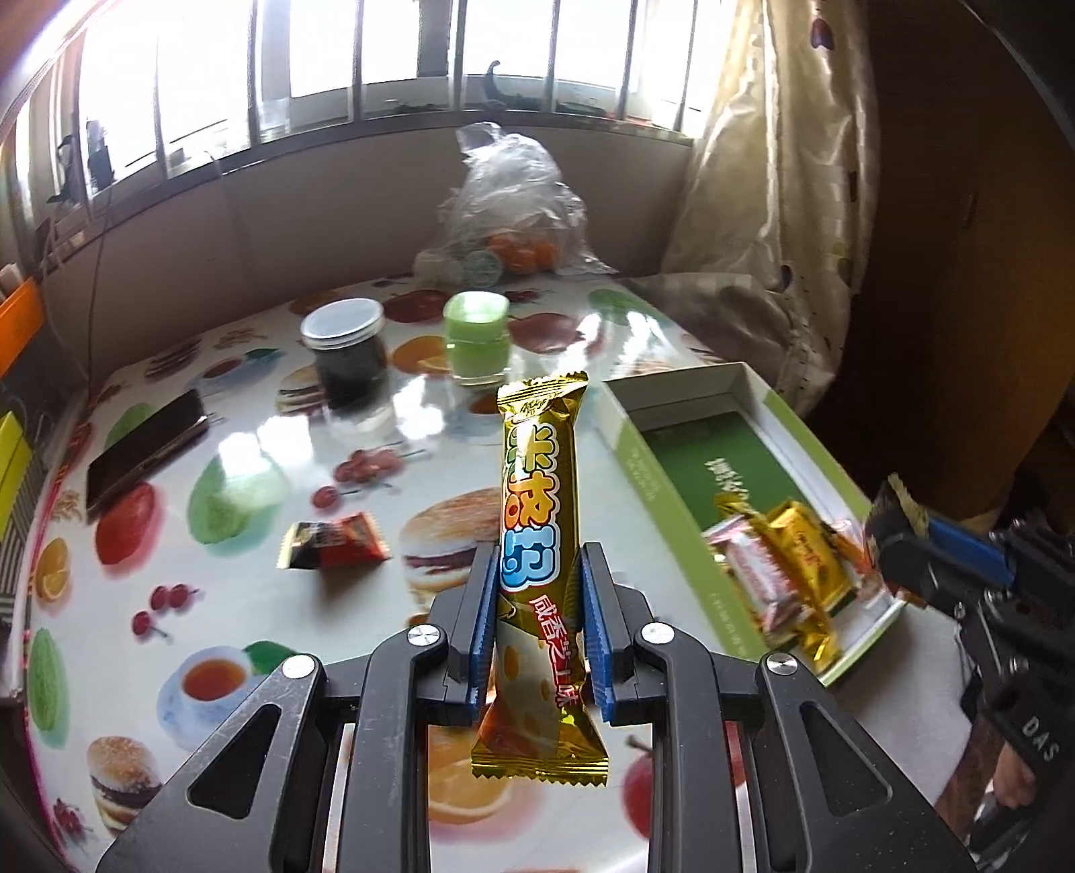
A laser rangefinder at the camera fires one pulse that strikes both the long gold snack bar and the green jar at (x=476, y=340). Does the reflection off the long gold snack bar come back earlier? yes
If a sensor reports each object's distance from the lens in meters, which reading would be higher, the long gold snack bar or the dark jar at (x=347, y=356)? the dark jar
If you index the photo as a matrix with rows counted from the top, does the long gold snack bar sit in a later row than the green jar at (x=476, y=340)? yes
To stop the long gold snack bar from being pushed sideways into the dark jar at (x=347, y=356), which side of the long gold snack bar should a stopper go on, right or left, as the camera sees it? left
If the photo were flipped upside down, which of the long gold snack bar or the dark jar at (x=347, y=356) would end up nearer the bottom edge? the dark jar
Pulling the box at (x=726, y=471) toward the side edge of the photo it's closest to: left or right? right
